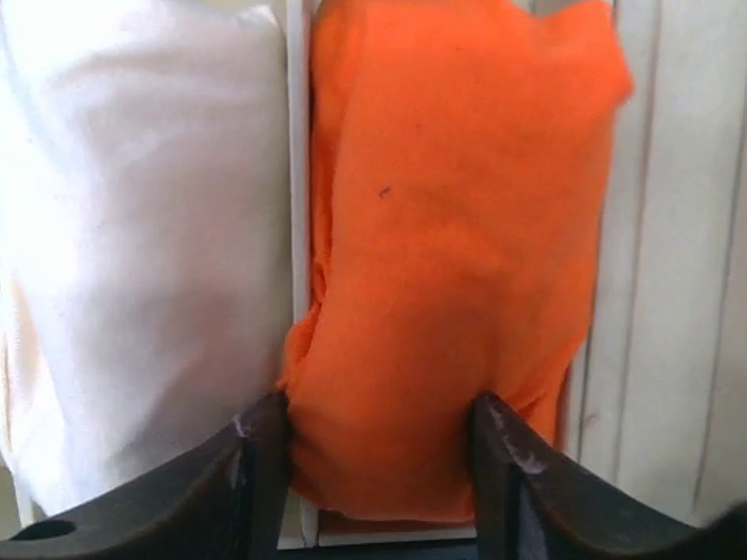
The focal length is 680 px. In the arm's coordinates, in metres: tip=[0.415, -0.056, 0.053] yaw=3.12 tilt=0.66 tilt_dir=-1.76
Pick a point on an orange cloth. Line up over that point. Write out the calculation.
Orange cloth: pixel (469, 92)
Where the gripper would land: (378, 408)
Error right in the picture: about 0.017 m
Error up in the picture: about 0.065 m
Picture right, in the arm's axes = (cos(yaw), sin(yaw)) = (cos(3.12), sin(3.12)) = (-1.000, 0.022)
Picture up, in the arm's axes = (-sin(yaw), cos(yaw)) = (-0.022, -1.000)
Move = error right * picture right + error up * picture up = 0.017 * (-1.000, 0.022) + 0.065 * (-0.022, -1.000) = (-0.018, -0.065) m
Target = tip + move = (0.415, -0.056) + (-0.018, -0.065) = (0.397, -0.121) m
Length of the move = sqrt((-0.018)^2 + (-0.065)^2) = 0.067 m
Lined up before the move (within 0.02 m)? 0.067 >= 0.02, so no
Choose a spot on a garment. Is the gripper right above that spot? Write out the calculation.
Garment: pixel (134, 81)
Where the gripper would land: (378, 408)
Error right in the picture: about -0.044 m
Error up in the picture: about 0.068 m
Picture right, in the arm's axes = (cos(yaw), sin(yaw)) = (cos(3.12), sin(3.12)) = (-1.000, 0.022)
Picture up, in the arm's axes = (-sin(yaw), cos(yaw)) = (-0.022, -1.000)
Move = error right * picture right + error up * picture up = -0.044 * (-1.000, 0.022) + 0.068 * (-0.022, -1.000) = (0.043, -0.069) m
Target = tip + move = (0.415, -0.056) + (0.043, -0.069) = (0.458, -0.125) m
Length of the move = sqrt(0.043^2 + (-0.069)^2) = 0.081 m
Lined up (within 0.02 m)? 0.081 >= 0.02, so no
